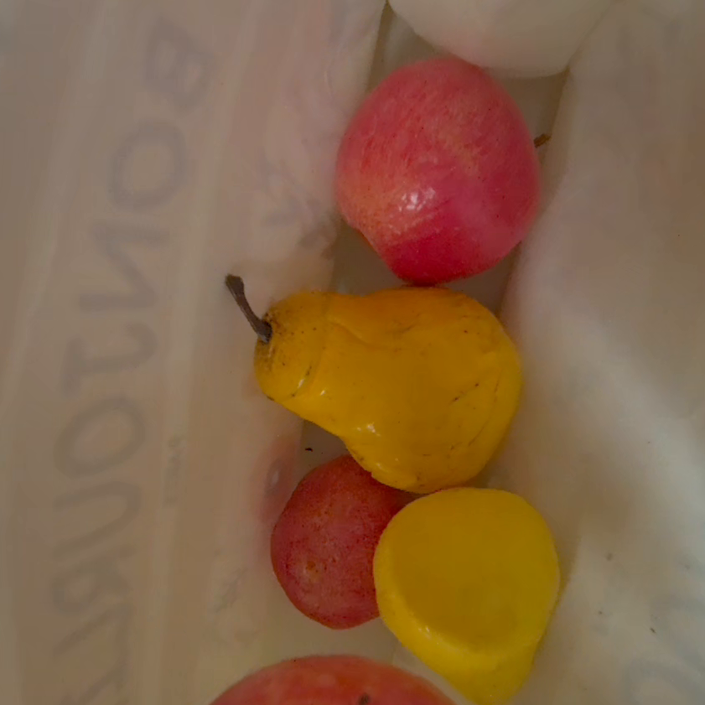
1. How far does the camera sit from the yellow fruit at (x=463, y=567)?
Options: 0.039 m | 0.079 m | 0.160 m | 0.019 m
0.160 m
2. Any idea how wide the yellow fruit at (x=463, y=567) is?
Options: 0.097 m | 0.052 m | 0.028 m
0.052 m
